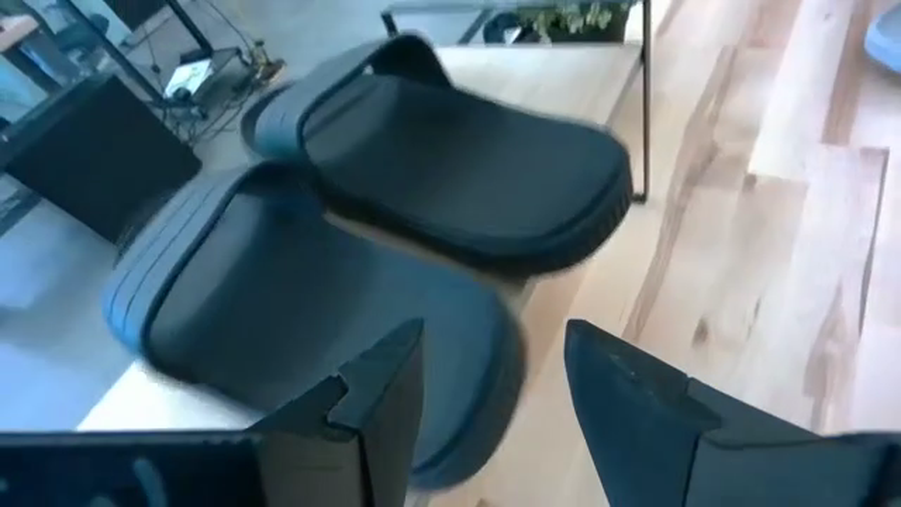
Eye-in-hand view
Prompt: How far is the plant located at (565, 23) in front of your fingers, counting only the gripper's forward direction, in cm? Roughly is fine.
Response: 36

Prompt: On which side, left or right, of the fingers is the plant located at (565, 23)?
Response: right

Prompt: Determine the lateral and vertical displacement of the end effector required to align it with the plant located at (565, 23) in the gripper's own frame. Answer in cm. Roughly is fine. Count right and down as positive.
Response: [9, -11]

